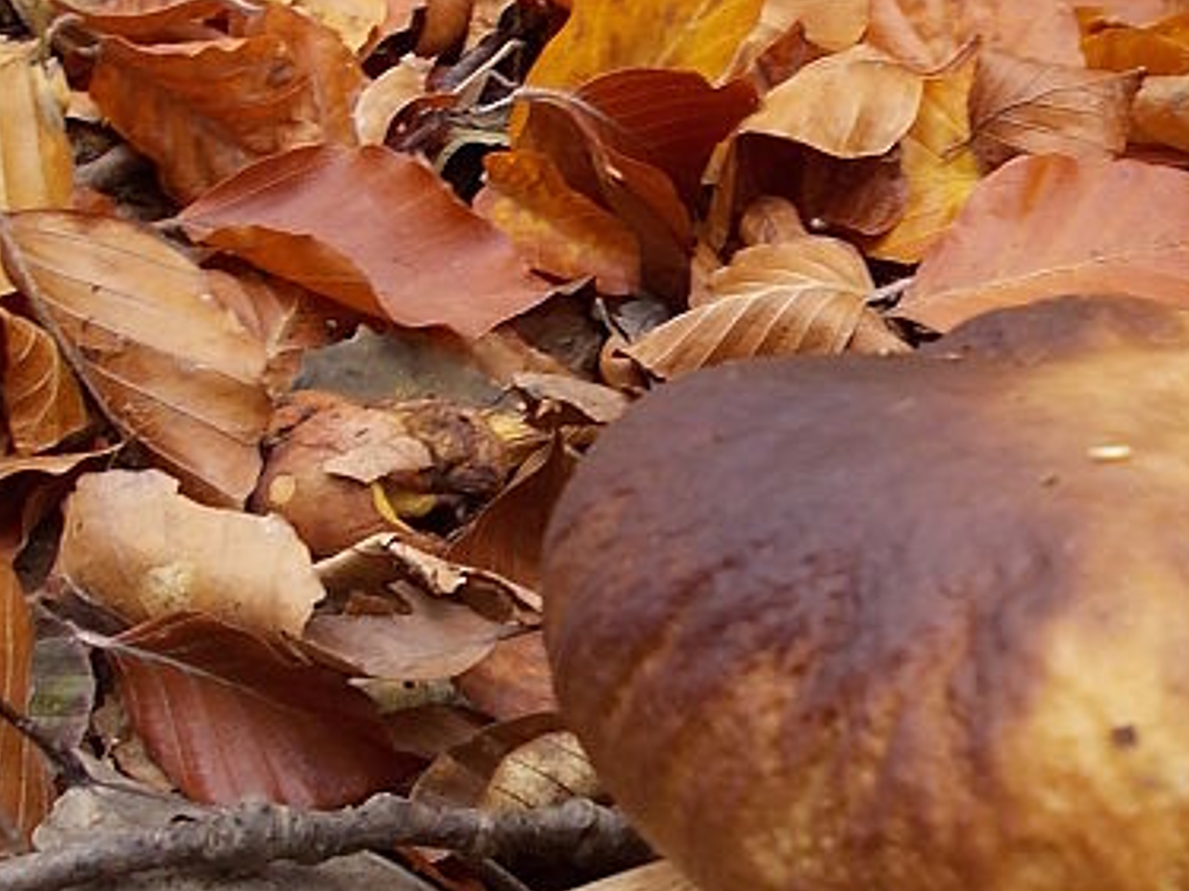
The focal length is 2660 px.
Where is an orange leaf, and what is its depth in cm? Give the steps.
Pixel: (369, 239)
Endpoints: (204, 195), (546, 293)
Apparent span = sqrt((546 - 204)^2 + (293 - 195)^2) = 356 px
Actual span: about 5.8 cm
Distance from the camera = focal length * actual span / apparent span = 2660 * 5.8 / 356 = 43.3 cm
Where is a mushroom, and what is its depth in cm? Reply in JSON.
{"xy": [905, 832], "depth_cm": 28.5}
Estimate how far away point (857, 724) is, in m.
0.287
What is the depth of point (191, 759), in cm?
38.3
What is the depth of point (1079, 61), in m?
0.484
